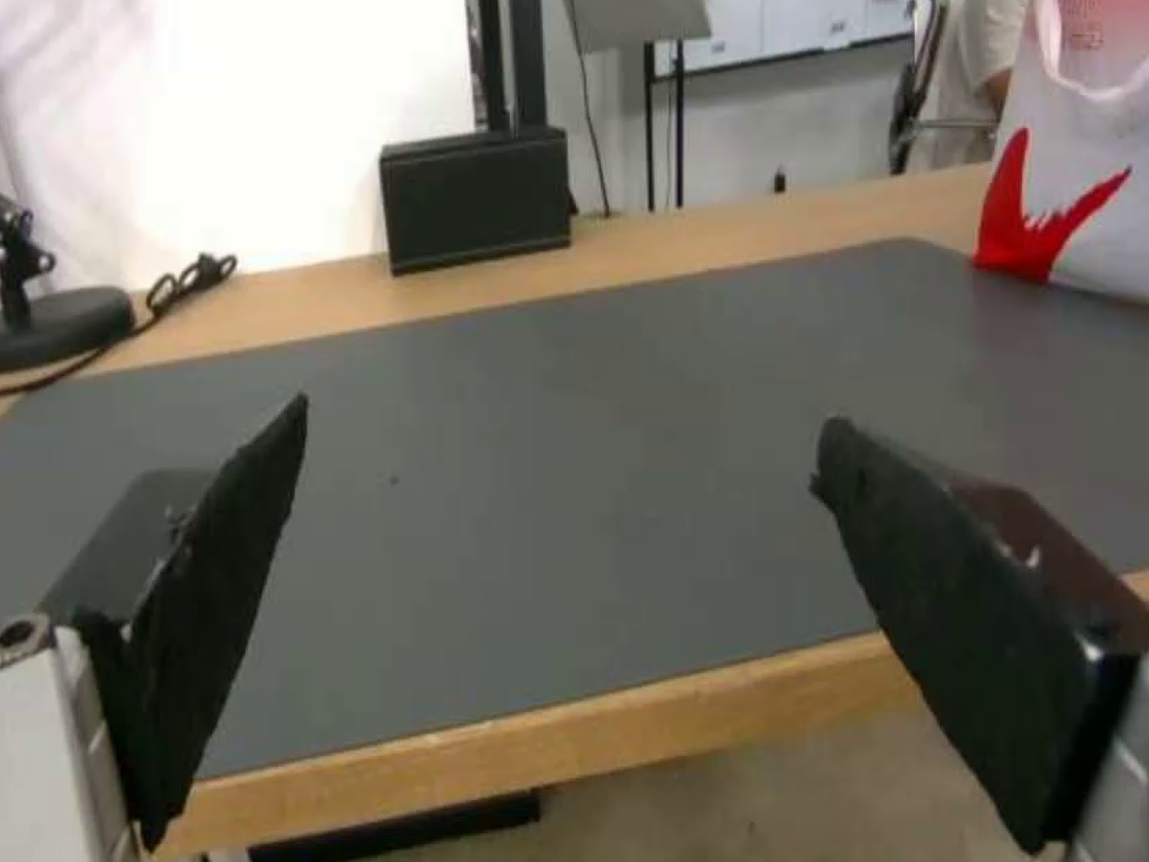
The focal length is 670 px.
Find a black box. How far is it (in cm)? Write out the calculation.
Position in the image: (475, 197)
Opposite edges: (384, 211), (567, 186)
Apparent size = sqrt((567 - 384)^2 + (211 - 186)^2) = 185 px
Physical size ≈ 19.5 cm
Depth = focal length * physical size / apparent size = 670 * 19.5 / 185 = 70.6 cm
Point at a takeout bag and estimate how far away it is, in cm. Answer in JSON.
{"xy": [1076, 207], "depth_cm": 43.3}
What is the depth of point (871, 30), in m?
2.772
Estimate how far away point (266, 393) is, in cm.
49.2
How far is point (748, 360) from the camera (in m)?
0.449
